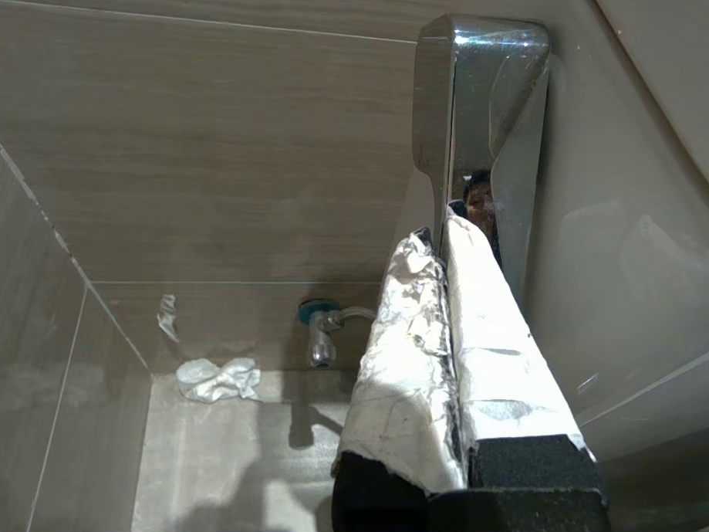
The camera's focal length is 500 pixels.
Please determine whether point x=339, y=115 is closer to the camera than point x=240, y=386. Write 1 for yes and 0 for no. 1
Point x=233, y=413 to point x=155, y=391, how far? Roughly 5.3 inches.
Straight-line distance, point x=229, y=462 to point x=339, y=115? Roughly 21.3 inches.
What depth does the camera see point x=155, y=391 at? Roughly 32.4 inches.
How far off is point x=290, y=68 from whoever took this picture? Roughly 15.6 inches.
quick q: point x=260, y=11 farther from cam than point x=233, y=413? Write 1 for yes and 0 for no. 0
